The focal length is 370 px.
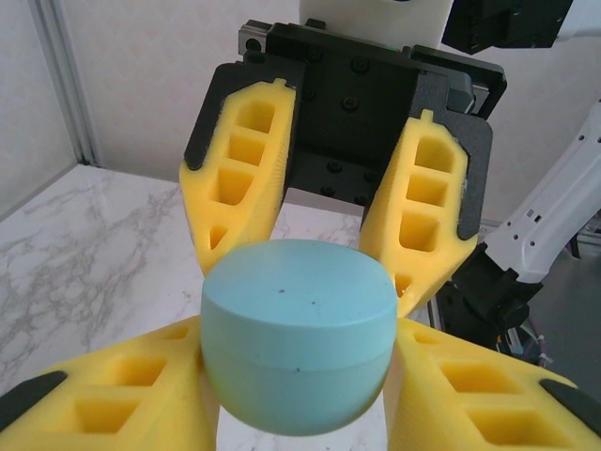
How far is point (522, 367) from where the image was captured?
0.06 metres

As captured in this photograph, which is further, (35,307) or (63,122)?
(63,122)

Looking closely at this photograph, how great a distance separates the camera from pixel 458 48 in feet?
0.66

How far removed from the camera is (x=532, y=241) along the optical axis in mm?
391

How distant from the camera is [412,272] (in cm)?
9.4

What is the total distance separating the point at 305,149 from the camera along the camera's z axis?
0.15 m

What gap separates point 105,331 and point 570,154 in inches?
22.42

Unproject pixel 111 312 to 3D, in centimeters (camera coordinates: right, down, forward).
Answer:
(-25.1, 11.7, 48.6)

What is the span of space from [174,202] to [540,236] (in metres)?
0.58

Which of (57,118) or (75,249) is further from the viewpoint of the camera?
(57,118)

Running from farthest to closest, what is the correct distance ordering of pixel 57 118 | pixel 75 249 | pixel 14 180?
pixel 57 118 > pixel 14 180 > pixel 75 249

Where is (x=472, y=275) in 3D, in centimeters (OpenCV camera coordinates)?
(21.3, 6.2, 44.6)

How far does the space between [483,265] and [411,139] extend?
38.6 cm

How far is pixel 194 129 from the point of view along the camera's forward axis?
0.341 ft

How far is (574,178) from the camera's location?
35.9 cm

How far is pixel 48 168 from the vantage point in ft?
2.37

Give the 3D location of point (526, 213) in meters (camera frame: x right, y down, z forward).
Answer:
(0.249, -0.012, 0.397)

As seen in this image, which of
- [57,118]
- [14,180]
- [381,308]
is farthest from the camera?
[57,118]

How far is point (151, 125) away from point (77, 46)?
0.609 ft

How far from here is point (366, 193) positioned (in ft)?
0.53

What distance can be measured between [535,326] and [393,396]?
601mm

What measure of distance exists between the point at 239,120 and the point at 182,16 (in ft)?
2.07
